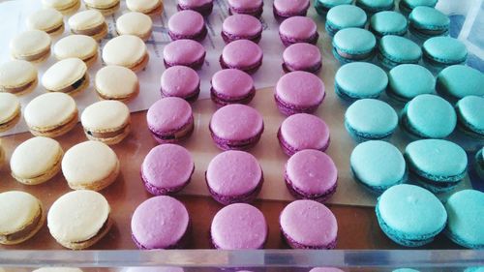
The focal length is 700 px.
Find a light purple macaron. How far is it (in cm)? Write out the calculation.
Location: (160, 224)
Opposite edges: (132, 235), (187, 212)
Apparent span = sqrt((187 - 132)^2 + (235 - 212)^2) = 60 px
Actual span: about 4.1 cm
Distance from the camera = focal length * actual span / apparent span = 700 * 4.1 / 60 = 47.8 cm
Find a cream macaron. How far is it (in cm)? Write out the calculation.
Location: (79, 219)
Opposite edges: (49, 231), (109, 206)
Apparent span = sqrt((109 - 49)^2 + (231 - 206)^2) = 65 px
Actual span: about 4.5 cm
Distance from the camera = focal length * actual span / apparent span = 700 * 4.5 / 65 = 48.5 cm
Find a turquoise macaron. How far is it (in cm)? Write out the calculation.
Location: (410, 215)
Opposite edges: (377, 202), (443, 226)
Apparent span = sqrt((443 - 377)^2 + (226 - 202)^2) = 70 px
Actual span: about 4.9 cm
Distance from the camera = focal length * actual span / apparent span = 700 * 4.9 / 70 = 49.0 cm
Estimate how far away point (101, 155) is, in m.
0.518
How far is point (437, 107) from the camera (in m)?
0.547
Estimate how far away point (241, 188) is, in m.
0.494
